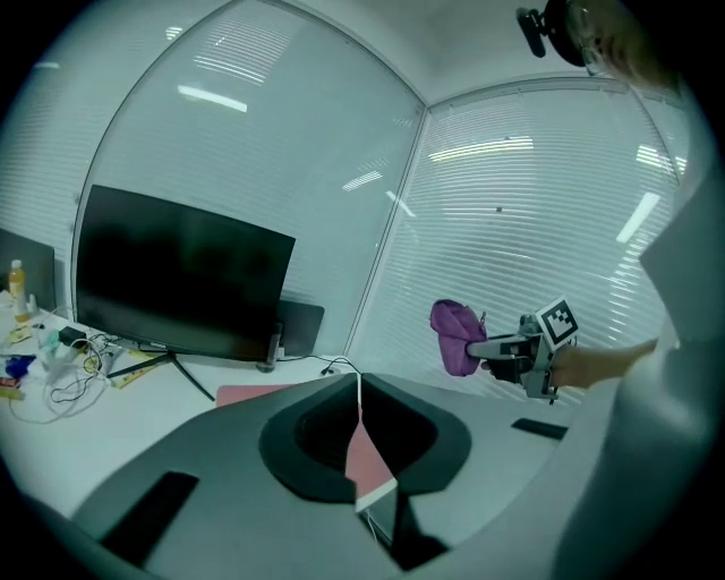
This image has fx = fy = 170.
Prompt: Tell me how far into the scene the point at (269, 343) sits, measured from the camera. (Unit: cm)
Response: 44.3

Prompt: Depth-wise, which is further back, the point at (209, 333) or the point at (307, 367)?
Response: point at (307, 367)

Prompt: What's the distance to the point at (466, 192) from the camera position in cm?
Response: 57.6

